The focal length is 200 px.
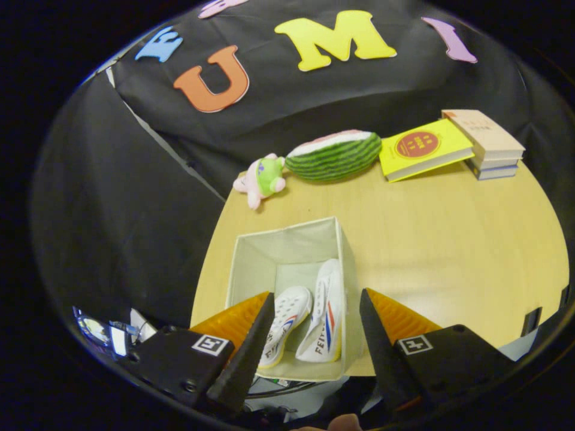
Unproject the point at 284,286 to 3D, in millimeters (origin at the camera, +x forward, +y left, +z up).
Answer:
(428, 12, -187)

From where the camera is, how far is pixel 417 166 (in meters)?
0.425

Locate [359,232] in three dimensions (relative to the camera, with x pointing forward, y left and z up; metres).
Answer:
(0.456, -0.174, -0.048)

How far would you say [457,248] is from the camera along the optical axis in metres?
0.299

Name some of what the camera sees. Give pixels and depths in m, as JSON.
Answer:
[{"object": "table", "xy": [438, 251], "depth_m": 0.324}, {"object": "ribbed green watermelon-slice cushion", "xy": [336, 155], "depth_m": 0.505}, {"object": "small plush toy", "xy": [261, 178], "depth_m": 0.634}, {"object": "storage box", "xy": [288, 251], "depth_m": 0.402}, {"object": "yellow book", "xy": [423, 148], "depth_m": 0.419}]

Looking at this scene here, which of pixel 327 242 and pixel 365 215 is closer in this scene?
pixel 327 242

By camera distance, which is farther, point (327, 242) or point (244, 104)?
point (244, 104)

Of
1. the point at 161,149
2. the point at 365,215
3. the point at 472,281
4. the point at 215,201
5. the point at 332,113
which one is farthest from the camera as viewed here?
the point at 215,201

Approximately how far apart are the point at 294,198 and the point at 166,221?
726 mm

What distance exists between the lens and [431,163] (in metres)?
0.397

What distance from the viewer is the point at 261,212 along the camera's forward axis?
2.257 feet

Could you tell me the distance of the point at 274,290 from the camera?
0.430 m

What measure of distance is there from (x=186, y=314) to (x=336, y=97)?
4.769 ft

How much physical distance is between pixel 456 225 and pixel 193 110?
1.110 meters

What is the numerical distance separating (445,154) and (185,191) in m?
1.155

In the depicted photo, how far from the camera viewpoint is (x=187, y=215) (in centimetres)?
100.5

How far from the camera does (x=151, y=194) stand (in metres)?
0.826

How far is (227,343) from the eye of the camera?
0.071m
